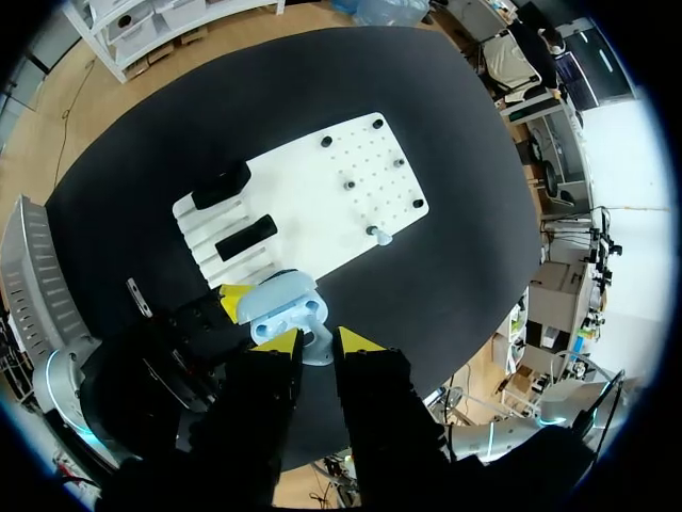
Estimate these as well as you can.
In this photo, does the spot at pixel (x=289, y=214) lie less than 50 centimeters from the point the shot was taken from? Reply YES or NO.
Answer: YES
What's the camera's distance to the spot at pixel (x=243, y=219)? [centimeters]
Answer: About 23.5 centimeters
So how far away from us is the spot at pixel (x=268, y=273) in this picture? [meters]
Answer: About 0.247 meters
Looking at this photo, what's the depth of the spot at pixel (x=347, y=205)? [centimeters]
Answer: About 26.4 centimeters
